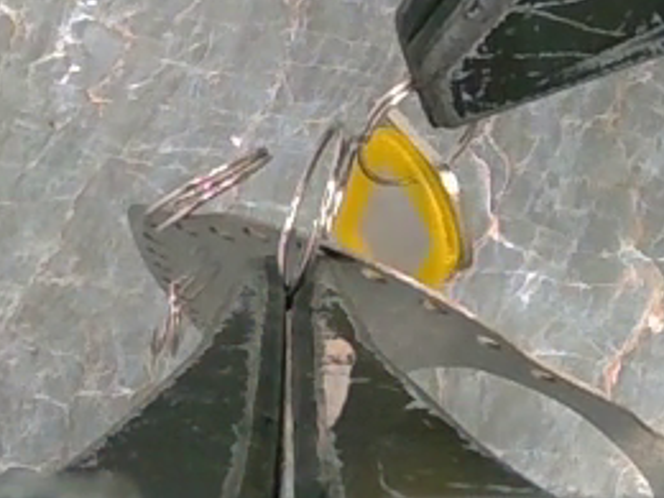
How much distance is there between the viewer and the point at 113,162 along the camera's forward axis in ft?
1.397

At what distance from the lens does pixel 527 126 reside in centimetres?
43.0

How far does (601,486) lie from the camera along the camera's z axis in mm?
386

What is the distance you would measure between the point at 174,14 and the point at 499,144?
0.142m

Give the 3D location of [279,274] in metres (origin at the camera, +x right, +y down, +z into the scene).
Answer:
(-0.006, 0.003, 0.134)

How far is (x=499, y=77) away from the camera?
12.7cm

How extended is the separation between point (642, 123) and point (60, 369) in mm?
239

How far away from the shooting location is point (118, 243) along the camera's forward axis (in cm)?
41.5

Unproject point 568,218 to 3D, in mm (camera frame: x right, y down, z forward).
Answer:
(88, -12, 417)

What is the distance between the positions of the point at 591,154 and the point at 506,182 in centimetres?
3.5

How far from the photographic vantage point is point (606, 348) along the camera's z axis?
15.82 inches

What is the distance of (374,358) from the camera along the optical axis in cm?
10.5

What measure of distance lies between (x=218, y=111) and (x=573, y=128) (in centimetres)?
13.9

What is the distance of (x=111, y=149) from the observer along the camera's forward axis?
427 mm

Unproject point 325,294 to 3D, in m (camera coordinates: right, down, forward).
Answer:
(-0.001, 0.005, 0.124)

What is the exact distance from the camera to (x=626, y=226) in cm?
41.6
